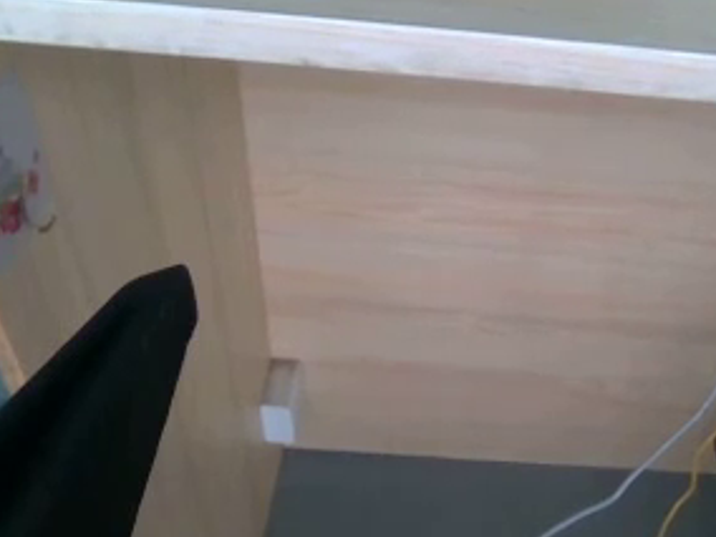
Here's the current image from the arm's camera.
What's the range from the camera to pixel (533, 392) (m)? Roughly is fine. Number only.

1.16

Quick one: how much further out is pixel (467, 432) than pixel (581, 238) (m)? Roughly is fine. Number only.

0.27

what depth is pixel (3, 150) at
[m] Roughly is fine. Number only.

0.43

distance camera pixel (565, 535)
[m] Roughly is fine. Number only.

1.18

